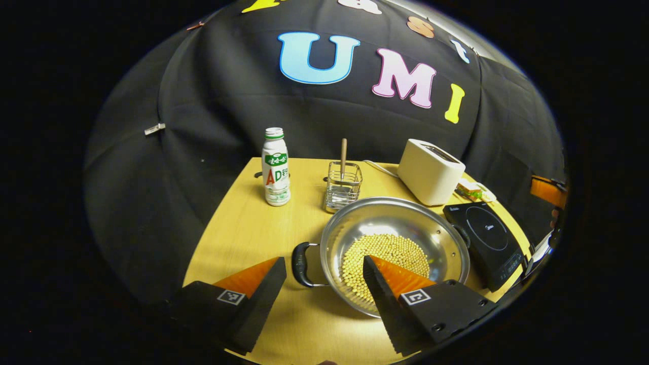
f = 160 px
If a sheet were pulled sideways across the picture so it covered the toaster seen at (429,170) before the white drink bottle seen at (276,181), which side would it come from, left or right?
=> right
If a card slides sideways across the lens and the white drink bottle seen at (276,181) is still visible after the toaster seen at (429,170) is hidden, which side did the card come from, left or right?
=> right
